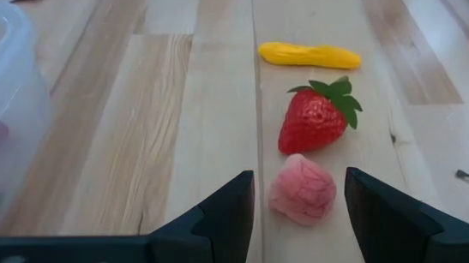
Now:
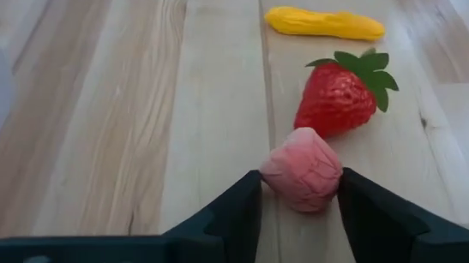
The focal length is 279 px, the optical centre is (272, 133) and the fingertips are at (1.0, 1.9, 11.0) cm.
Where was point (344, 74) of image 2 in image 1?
[316, 98]
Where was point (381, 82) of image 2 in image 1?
[349, 104]
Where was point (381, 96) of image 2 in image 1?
[351, 116]
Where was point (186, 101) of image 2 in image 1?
[189, 122]
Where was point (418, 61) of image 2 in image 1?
[391, 85]
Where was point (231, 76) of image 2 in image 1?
[227, 101]
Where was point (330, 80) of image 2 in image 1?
[305, 103]
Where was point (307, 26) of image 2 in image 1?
[293, 57]
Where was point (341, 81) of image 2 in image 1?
[314, 104]
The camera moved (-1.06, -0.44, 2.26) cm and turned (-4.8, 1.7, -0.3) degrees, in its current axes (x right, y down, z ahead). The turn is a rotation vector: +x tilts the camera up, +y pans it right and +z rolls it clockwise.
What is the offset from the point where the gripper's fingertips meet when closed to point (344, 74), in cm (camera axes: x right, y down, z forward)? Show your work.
In image 1: (316, 98)
Lens distortion: small
With the camera's turn undone = (316, 98) rotated by (4.8, -1.7, 0.3) degrees = (308, 74)
Shift in x = 308 - 344 = -36 px
Pixels from centre = 308 - 272 = 36 px
Depth = (focal length · move right - pixels from centre · move ahead) / shift = (279 · (-1.06) - 36 · 2.26) / (-36) = (-295.74 - 81.36) / (-36) = -377.1 / (-36) = 10.5 cm
Right of the camera = (x - centre x) · depth / focal length = (344 - 272) · 10.5 / 279 = 2.7 cm
Down from the camera = (y - centre y) · depth / focal length = (74 - 133) · 10.5 / 279 = -2.2 cm
Offset = (right, down, depth) - fingertips = (2.7, -2.2, 10.5) - (1.0, 1.9, 11.0) = (1.7, -4.1, -0.5) cm
Is that point where the fingertips would close? no
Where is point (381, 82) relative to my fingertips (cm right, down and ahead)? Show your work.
In image 1: (349, 104)
Lens distortion: small
With the camera's turn undone = (349, 104) rotated by (4.8, -1.7, 0.3) degrees = (341, 81)
Shift in x = 341 - 381 = -40 px
Pixels from centre = 341 - 272 = 69 px
Depth = (focal length · move right - pixels from centre · move ahead) / shift = (279 · (-1.06) - 69 · 2.26) / (-40) = (-295.74 - 155.94) / (-40) = -451.68 / (-40) = 11.3 cm
Right of the camera = (x - centre x) · depth / focal length = (381 - 272) · 11.3 / 279 = 4.4 cm
Down from the camera = (y - centre y) · depth / focal length = (82 - 133) · 11.3 / 279 = -2.1 cm
Offset = (right, down, depth) - fingertips = (4.4, -2.1, 11.3) - (1.0, 1.9, 11.0) = (3.4, -4.0, 0.3) cm
Is that point where the fingertips would close? no
